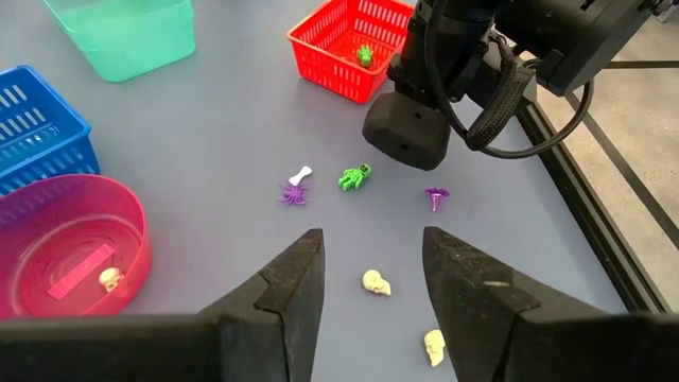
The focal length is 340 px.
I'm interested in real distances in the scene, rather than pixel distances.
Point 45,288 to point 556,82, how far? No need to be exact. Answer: ~378 mm
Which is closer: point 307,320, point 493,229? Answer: point 307,320
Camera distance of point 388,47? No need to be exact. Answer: ~473 mm
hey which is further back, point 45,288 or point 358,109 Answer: point 358,109
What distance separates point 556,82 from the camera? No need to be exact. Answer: ~205 mm
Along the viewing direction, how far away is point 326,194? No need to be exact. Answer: ~332 mm
